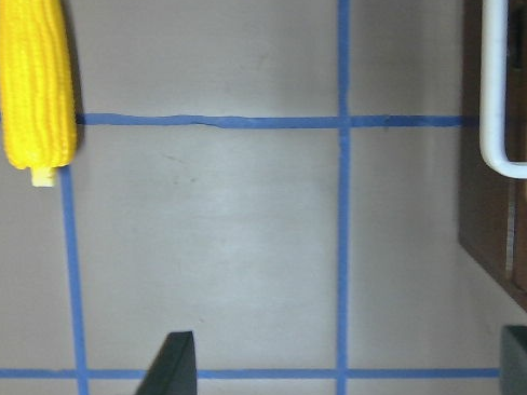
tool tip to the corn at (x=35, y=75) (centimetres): 30.8
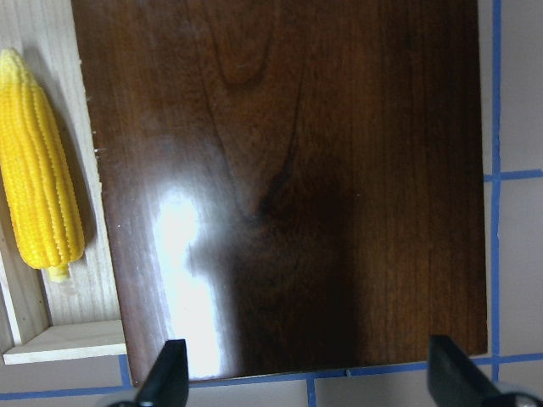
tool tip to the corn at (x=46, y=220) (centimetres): 26.9
